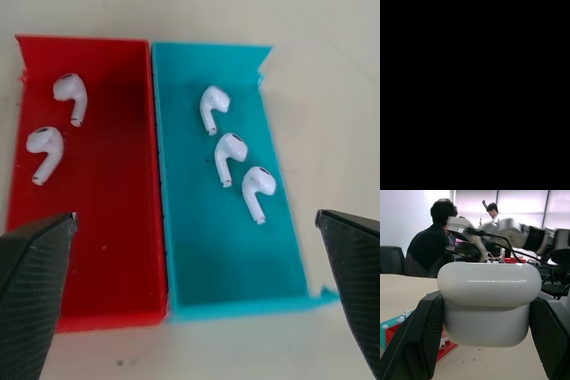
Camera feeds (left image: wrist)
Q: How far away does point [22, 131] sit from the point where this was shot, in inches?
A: 8.4 in.
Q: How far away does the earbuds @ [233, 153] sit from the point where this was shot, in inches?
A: 8.6 in.
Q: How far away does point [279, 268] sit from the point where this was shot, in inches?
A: 7.7 in.
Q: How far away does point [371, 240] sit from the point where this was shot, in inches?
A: 3.1 in.
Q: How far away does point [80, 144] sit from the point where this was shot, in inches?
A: 8.5 in.
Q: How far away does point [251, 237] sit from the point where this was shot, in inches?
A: 8.0 in.
